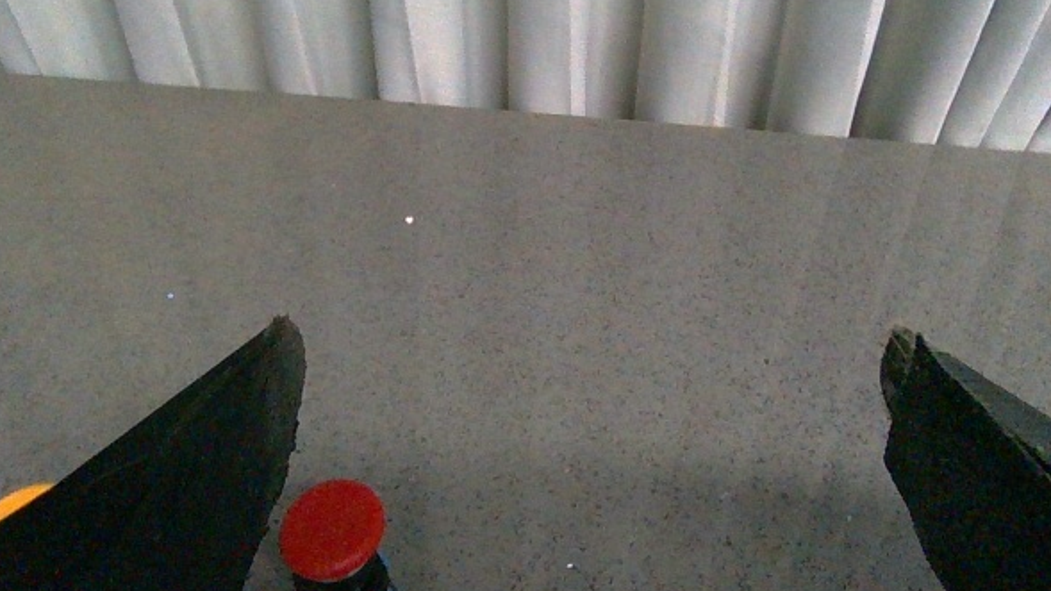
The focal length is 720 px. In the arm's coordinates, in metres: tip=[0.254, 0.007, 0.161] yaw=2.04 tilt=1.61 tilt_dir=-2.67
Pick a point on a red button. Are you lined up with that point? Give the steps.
Red button: pixel (331, 531)
Where the gripper would land if lowered straight down: below the image
Gap right in the image ~ -0.074 m
Gap up in the image ~ 0.091 m
Image right, in the arm's axes = (cos(yaw), sin(yaw)) = (cos(2.04), sin(2.04)) = (-0.452, 0.892)
Image up, in the arm's axes = (-sin(yaw), cos(yaw)) = (-0.892, -0.452)
Move = gap right * image right + gap up * image up = -0.074 * (-0.452, 0.892) + 0.091 * (-0.892, -0.452) = (-0.048, -0.107) m
Target = tip + move = (0.254, 0.007) + (-0.048, -0.107) = (0.206, -0.100) m
Distance to move = sqrt((-0.048)**2 + (-0.107)**2) = 0.117 m
Lined up (within 0.02 m)? 0.117 >= 0.02, so no
